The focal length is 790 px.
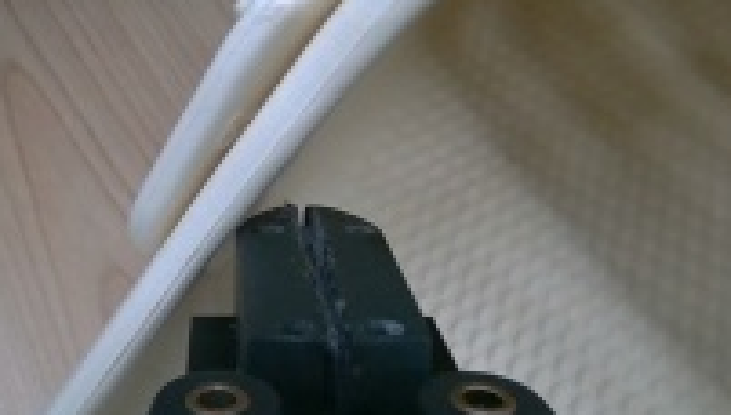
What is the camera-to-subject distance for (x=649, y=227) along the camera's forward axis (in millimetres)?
153

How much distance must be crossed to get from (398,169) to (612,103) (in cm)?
4.3

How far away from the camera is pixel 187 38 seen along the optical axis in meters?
0.174

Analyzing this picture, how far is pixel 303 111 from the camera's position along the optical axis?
93mm

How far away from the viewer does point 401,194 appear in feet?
0.517

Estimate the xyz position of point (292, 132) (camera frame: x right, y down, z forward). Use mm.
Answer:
(-9, -9, 94)

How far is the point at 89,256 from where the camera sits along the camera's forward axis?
0.156 meters

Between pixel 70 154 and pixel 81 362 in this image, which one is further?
pixel 70 154

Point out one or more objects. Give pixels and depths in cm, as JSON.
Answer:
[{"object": "textured footbed", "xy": [707, 161], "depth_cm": 15.7}]

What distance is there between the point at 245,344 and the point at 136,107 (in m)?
0.102

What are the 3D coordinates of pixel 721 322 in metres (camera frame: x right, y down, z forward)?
(0.060, 0.020, 0.146)

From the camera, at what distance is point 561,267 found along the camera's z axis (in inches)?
5.94

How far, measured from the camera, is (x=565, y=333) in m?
0.146

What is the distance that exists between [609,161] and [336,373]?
0.096 metres

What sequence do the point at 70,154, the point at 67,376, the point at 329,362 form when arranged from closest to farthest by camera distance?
the point at 329,362
the point at 67,376
the point at 70,154

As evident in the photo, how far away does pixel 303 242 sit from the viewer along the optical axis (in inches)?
4.15

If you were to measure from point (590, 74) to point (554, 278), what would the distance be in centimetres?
4.3

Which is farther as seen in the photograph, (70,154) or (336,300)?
(70,154)
